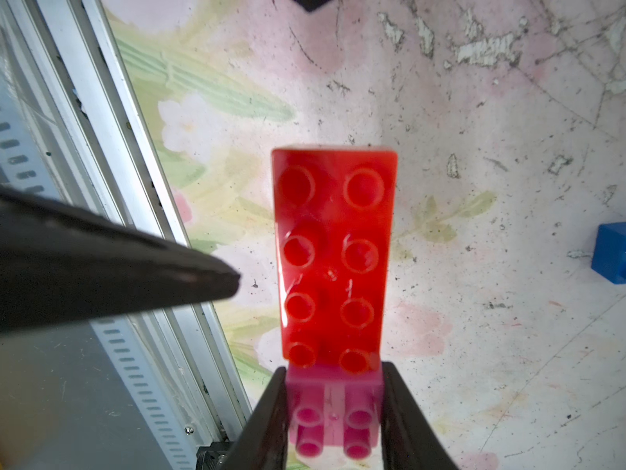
Q1. i need the depth for point (606, 442)
A: 22.6cm
B: 15.6cm
C: 10.8cm
D: 7.4cm
A1. A: 22.6cm

Q2. The pink brick at (333, 384) is less than 12cm from camera, true?
A: No
B: Yes
A2. B: Yes

Q3. Point (249, 377) closer than point (522, 43)?
A: No
B: Yes
A3. A: No

Q4. What depth would a depth sensor at the camera report for point (415, 152)?
A: 23.5cm
B: 16.6cm
C: 33.4cm
A4. B: 16.6cm

Q5. Is point (456, 177) less than 12cm out from the lens?
A: Yes
B: No
A5. B: No

